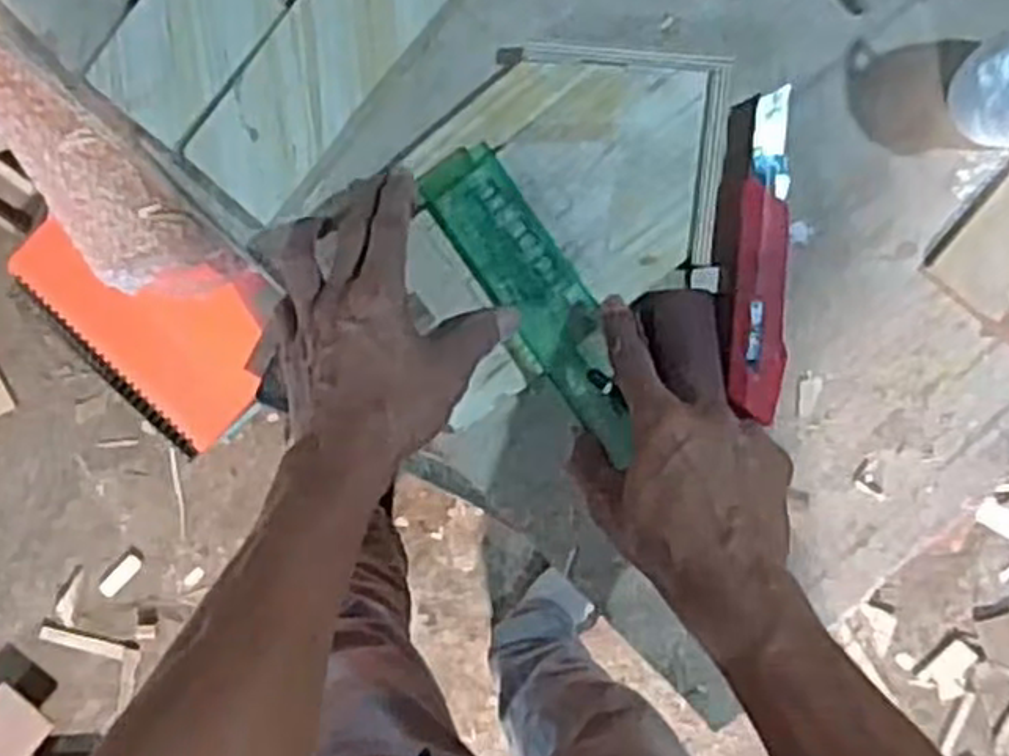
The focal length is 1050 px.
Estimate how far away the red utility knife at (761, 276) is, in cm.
58.9
